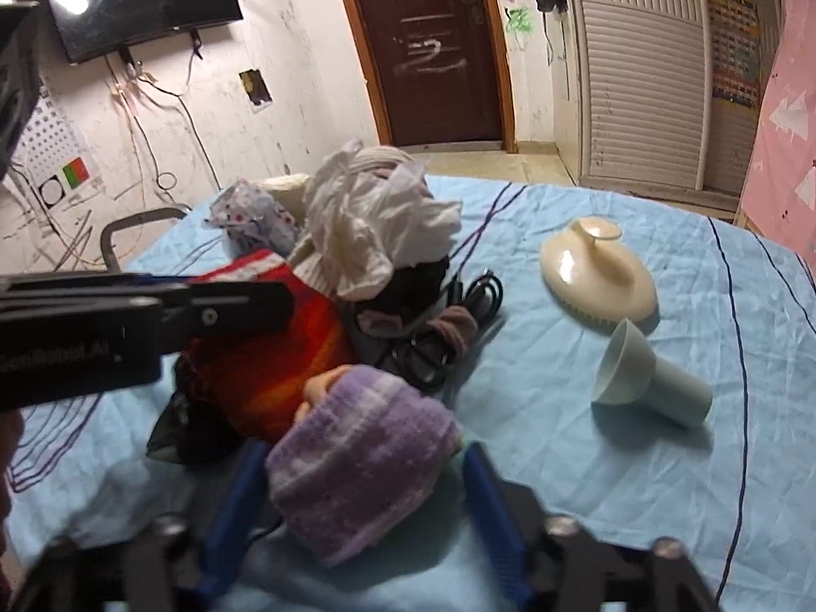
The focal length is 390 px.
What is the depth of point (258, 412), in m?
0.13
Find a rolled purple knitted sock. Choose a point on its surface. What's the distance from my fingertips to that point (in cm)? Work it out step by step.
Where the fingertips would meet: pixel (367, 464), depth ≈ 12.9 cm
Rolled purple knitted sock: pixel (358, 458), depth ≈ 10.1 cm
Forward = object depth − fingertip depth = 10.1 − 12.9 = -2.8 cm
Right of the fingertips ≈ -0.3 cm
Down from the fingertips ≈ -1.0 cm
Distance = √(forward² + right² + down²) = √((-2.8)² + (-0.3)² + (-1.0)²) = 3.0 cm
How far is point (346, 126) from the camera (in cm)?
229.5
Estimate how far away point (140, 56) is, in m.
0.82
